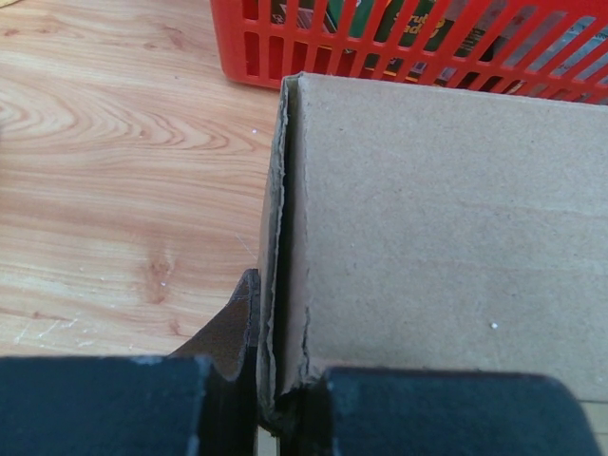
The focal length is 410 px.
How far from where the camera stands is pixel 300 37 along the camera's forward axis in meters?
0.23

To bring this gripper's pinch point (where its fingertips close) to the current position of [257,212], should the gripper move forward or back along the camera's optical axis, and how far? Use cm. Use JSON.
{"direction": "forward", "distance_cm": 11.2}

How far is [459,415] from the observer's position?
0.03m

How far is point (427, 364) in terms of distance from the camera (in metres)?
0.08

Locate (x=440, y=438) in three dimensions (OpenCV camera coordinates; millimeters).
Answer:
(10, 15, 30)

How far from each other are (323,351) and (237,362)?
1.6cm

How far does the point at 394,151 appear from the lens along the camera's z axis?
0.331 ft

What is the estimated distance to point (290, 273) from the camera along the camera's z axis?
90 mm

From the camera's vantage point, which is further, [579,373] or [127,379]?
[579,373]

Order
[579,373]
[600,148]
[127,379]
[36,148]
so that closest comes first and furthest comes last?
[127,379] < [579,373] < [600,148] < [36,148]

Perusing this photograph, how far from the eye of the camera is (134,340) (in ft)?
0.72

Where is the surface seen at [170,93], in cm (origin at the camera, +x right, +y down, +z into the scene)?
(-9.3, -9.4, 28.0)

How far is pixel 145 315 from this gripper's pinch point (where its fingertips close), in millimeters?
113

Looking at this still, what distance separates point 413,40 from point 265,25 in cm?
8.3

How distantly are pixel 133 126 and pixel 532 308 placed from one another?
0.832ft

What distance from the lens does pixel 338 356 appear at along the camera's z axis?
0.241 ft

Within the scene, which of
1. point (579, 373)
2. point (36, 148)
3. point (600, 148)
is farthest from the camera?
point (36, 148)

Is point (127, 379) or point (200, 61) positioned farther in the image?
point (200, 61)

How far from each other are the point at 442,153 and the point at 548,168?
0.091 ft

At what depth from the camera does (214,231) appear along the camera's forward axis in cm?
25.1

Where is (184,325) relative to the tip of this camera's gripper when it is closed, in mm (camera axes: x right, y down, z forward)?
(-55, 36, 79)

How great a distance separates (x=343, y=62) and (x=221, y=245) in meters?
0.13

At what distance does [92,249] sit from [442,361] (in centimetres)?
21.6

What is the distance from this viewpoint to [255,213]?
260mm

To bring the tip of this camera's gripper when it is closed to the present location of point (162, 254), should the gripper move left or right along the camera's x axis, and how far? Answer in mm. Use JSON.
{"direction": "left", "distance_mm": 72}

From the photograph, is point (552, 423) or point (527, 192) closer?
point (552, 423)

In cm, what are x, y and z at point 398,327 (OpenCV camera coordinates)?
(1.8, 1.9, 8.1)
